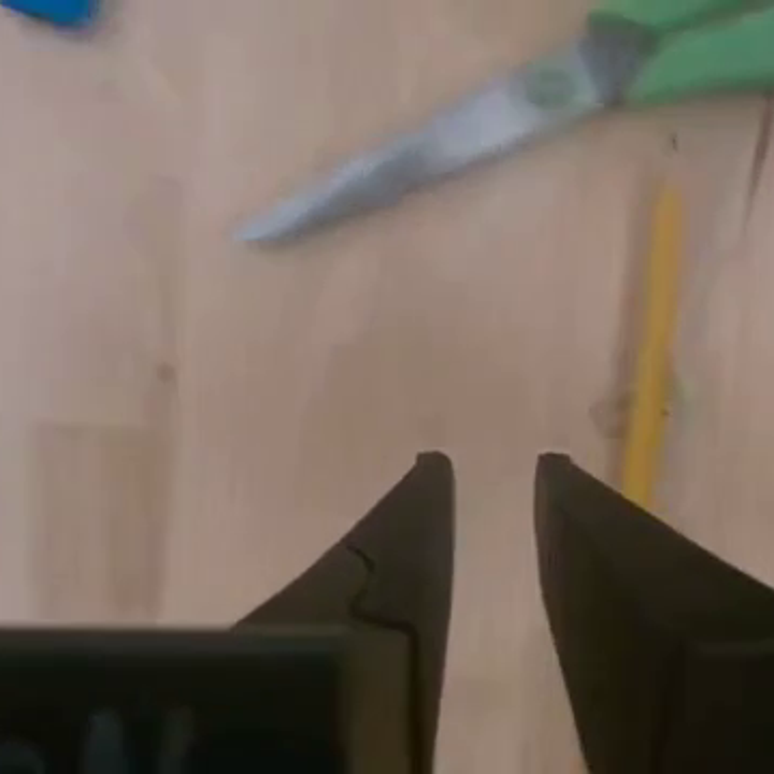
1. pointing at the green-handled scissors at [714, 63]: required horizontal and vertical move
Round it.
0.05 m to the right / 0.07 m up.
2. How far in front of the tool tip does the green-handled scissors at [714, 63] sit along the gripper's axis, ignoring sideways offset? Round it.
0.08 m.
